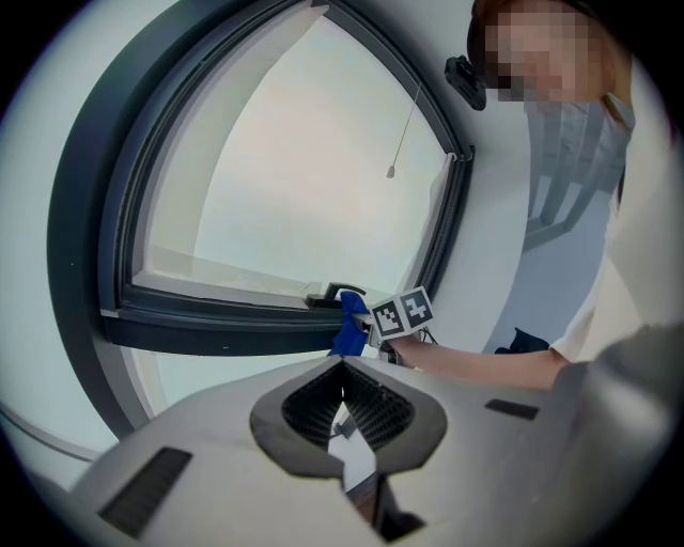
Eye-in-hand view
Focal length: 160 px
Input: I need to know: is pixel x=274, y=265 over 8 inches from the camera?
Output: yes
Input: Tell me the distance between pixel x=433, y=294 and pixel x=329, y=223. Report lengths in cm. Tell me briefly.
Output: The distance of pixel x=433, y=294 from pixel x=329, y=223 is about 50.1 centimeters.
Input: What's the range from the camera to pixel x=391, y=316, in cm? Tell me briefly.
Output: Pixel x=391, y=316 lies at roughly 24.6 centimeters from the camera.
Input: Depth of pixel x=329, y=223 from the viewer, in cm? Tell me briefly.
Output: The range from the camera to pixel x=329, y=223 is 35.4 centimeters.
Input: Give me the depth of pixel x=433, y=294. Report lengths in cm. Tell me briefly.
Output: In this image, the depth of pixel x=433, y=294 is roughly 59.3 centimeters.
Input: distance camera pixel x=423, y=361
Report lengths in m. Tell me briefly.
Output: Measured from the camera, pixel x=423, y=361 is 0.224 meters away.
